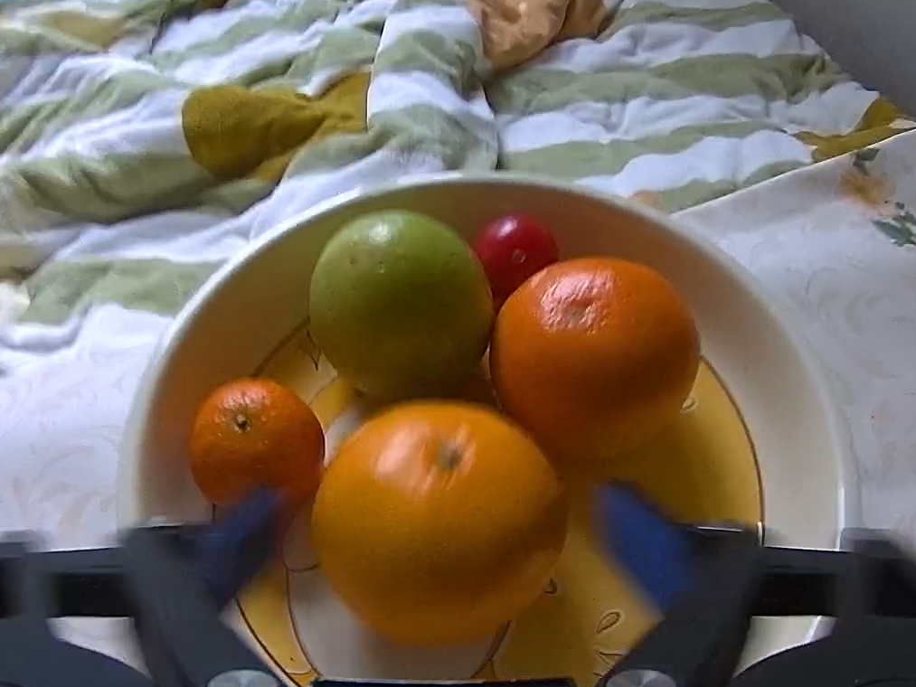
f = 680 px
Operator: A horizontal line sweeps up the photo from the bottom edge. Which of the big orange at (439, 519) or the red cherry tomato at (514, 249) does it touch first?
Robot: the big orange
Operator: With one ping from a sonar on the camera, would it pick up the echo off the red cherry tomato at (514, 249) after the one off the big orange at (439, 519)?
Robot: yes
